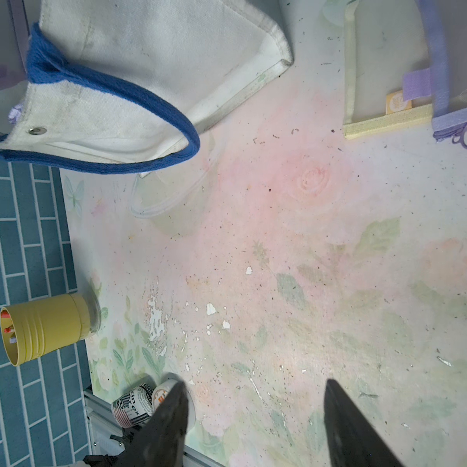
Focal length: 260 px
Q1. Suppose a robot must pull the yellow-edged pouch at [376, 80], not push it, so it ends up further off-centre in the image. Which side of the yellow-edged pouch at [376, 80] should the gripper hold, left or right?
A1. right

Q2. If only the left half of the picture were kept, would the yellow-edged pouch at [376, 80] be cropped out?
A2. yes

